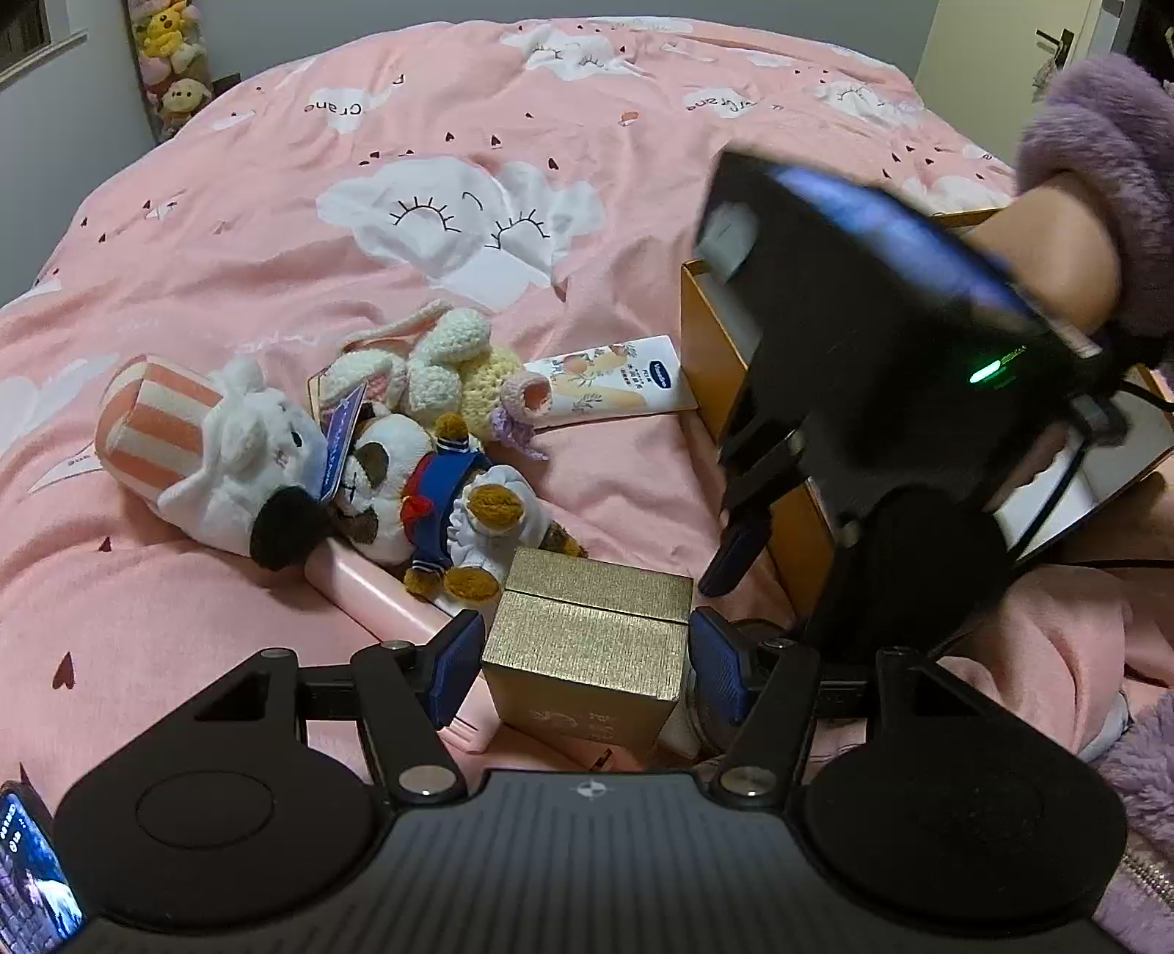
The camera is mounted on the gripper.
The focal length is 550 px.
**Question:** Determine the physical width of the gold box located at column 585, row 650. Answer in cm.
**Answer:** Roughly 5.4 cm

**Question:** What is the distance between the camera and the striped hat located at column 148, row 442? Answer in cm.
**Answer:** Roughly 15.6 cm

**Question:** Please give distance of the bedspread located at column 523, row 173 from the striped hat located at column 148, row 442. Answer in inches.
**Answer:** Roughly 15.5 in

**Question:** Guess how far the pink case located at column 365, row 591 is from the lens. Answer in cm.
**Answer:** Roughly 23.0 cm

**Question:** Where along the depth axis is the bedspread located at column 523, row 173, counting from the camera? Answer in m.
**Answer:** Roughly 0.428 m

